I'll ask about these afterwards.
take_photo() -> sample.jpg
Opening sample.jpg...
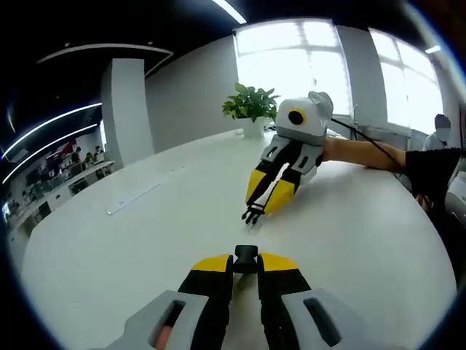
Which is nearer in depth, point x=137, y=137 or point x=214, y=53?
Point x=214, y=53
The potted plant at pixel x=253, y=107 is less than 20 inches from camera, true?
No
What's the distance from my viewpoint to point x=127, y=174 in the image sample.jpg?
19.9 inches
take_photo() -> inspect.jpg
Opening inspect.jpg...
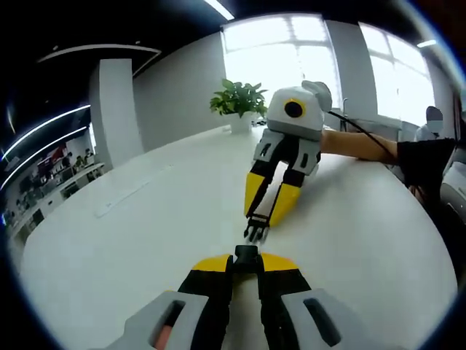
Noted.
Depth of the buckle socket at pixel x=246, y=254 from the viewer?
4.6 inches
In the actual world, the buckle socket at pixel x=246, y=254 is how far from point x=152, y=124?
124.3 inches
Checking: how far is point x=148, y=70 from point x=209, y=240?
135.1 inches
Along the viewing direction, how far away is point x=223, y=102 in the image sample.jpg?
85.5 inches
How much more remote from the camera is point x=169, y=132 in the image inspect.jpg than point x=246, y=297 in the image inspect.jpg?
95.1 inches
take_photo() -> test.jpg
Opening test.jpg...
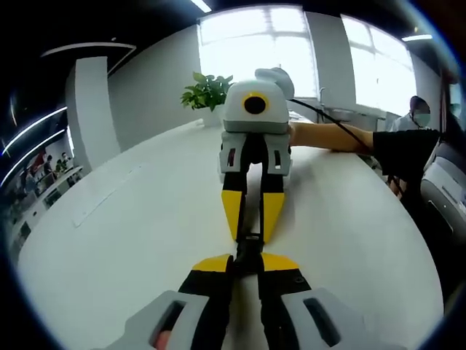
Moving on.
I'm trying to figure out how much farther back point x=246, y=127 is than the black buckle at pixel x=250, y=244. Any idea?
1.2 inches
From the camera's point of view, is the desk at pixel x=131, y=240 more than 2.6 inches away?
Yes
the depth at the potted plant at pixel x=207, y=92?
29.7 inches
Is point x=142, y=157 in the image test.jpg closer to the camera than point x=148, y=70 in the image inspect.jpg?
Yes
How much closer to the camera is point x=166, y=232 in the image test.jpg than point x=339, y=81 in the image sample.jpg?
54.6 inches
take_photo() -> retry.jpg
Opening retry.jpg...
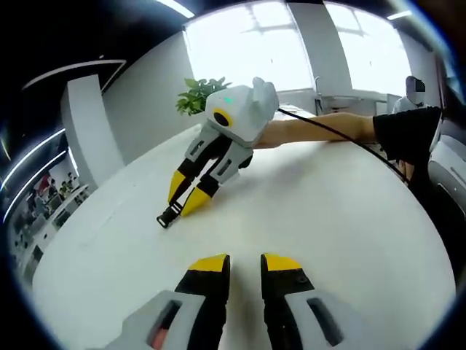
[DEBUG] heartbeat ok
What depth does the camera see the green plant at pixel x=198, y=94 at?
30.0 inches
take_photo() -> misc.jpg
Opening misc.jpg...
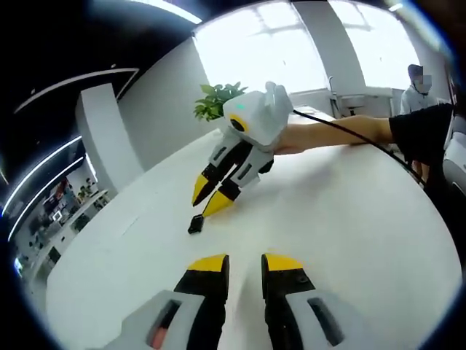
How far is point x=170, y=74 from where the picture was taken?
74.2 inches
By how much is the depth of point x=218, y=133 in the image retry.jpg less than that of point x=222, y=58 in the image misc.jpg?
60.6 inches
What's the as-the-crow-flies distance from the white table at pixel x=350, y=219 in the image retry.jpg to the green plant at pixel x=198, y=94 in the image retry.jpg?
36.0 inches
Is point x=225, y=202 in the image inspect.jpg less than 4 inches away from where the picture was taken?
No
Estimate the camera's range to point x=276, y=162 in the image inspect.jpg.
8.1 inches
